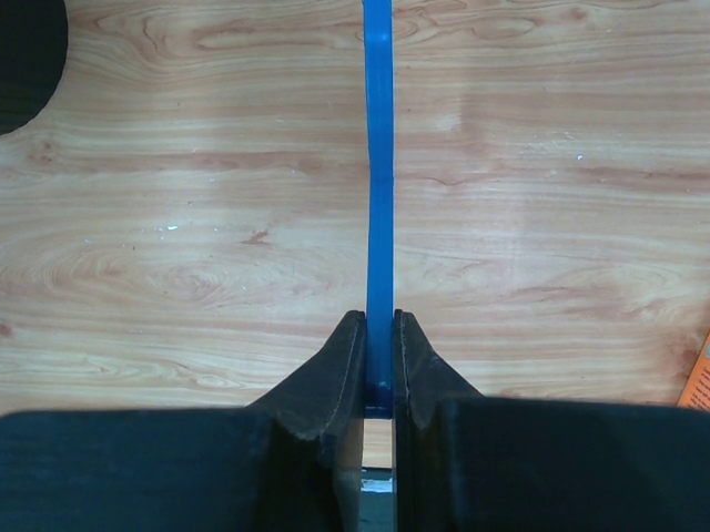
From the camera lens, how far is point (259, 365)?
0.42 metres

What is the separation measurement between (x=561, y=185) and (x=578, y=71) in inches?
3.25

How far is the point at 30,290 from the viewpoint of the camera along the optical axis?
439mm

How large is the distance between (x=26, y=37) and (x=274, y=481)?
1.406ft

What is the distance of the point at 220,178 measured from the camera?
15.45 inches

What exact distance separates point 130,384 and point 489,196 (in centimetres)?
35.7

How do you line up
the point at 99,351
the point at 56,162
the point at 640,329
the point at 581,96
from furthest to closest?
the point at 99,351 → the point at 56,162 → the point at 640,329 → the point at 581,96

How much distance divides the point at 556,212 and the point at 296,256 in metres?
0.21

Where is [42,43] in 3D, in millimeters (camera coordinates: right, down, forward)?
(-235, -168, 366)

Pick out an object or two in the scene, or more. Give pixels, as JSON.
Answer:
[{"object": "brush", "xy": [378, 166]}]

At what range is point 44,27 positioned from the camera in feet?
1.20

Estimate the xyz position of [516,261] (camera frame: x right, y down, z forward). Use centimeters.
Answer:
(12.7, -0.4, 36.9)

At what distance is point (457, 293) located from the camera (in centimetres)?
38.1

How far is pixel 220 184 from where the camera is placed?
0.39 meters

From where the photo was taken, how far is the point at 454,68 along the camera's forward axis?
0.35 metres

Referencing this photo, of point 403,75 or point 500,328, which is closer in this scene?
point 403,75

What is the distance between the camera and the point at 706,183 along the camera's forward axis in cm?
33.7

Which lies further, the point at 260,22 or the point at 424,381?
the point at 260,22
